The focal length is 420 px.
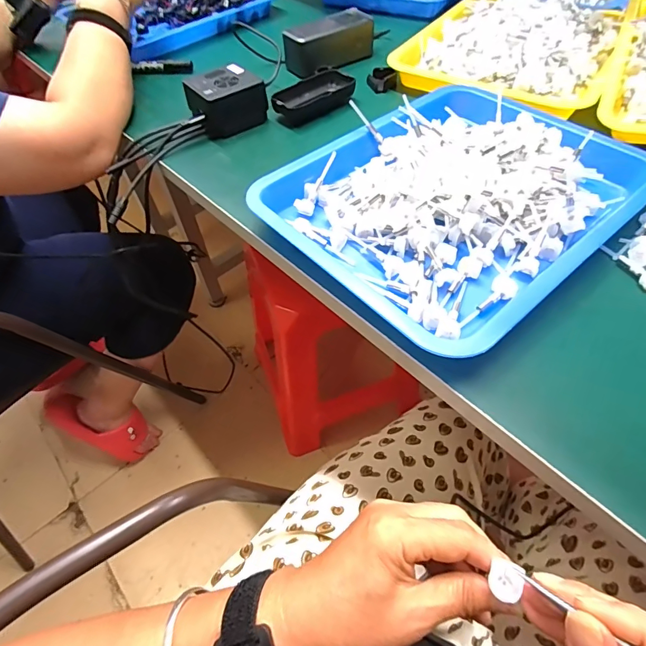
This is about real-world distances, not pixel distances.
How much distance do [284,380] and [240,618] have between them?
0.602m

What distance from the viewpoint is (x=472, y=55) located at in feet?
1.774

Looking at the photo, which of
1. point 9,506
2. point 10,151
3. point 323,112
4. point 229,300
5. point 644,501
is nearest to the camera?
point 644,501

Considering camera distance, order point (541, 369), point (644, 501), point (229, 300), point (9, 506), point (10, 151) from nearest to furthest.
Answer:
1. point (644, 501)
2. point (541, 369)
3. point (10, 151)
4. point (9, 506)
5. point (229, 300)

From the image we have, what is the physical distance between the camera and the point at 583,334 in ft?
1.038

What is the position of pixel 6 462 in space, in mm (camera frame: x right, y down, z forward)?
(-815, 358, 1073)

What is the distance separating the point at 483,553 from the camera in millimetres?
225

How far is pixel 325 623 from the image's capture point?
217mm

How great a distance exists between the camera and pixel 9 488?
3.418 ft

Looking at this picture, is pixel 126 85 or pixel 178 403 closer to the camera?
pixel 126 85

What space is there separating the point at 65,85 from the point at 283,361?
19.96 inches

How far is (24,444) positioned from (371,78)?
3.922ft

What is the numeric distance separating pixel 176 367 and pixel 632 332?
967 millimetres

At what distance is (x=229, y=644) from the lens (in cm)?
22.3

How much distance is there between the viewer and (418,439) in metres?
0.511

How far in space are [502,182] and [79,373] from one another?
1226 millimetres

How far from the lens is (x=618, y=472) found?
0.264 m

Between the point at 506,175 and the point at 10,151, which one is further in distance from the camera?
the point at 10,151

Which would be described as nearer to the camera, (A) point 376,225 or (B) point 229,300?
(A) point 376,225

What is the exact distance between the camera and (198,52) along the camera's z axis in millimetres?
704

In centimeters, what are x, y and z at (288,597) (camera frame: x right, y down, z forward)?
(-1.9, 15.2, 23.1)

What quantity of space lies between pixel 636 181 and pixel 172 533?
40.31 inches

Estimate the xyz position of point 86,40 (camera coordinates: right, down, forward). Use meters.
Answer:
(-0.291, -0.348, 0.514)
